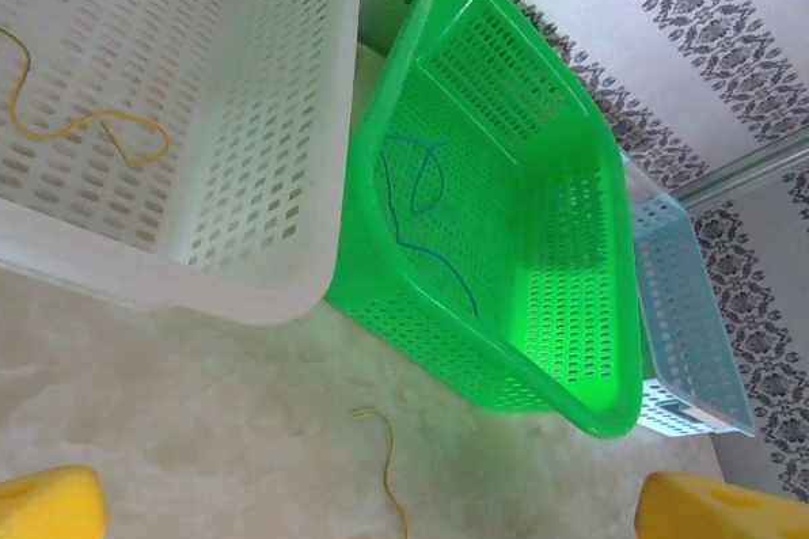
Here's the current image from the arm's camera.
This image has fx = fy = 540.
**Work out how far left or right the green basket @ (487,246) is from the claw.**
107 mm right

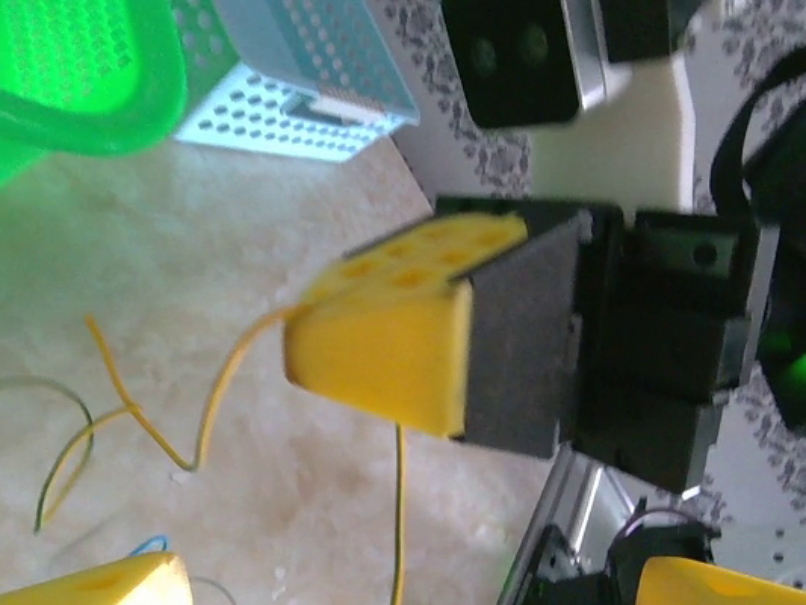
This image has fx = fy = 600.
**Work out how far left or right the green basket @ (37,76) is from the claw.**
177 mm left

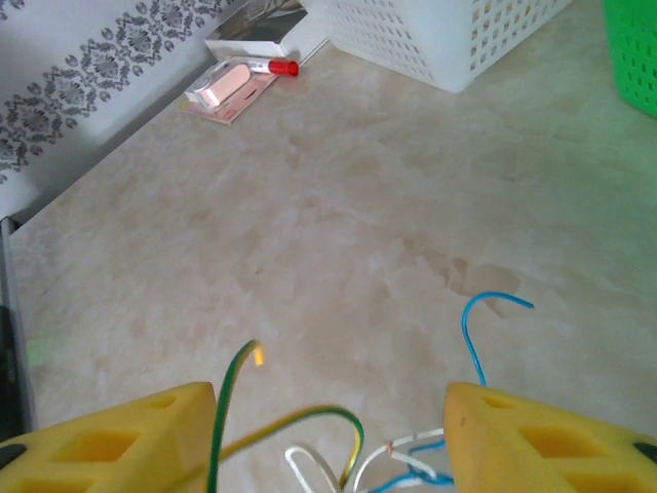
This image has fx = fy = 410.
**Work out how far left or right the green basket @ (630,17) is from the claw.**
147 mm right

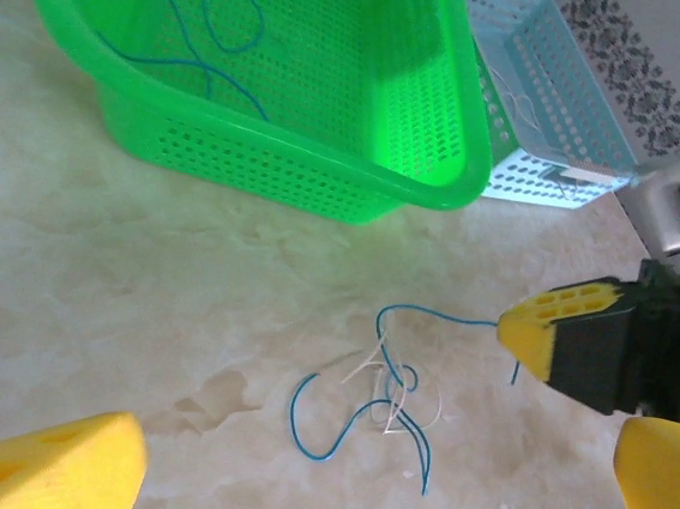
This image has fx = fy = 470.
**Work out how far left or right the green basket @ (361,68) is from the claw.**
17 mm left

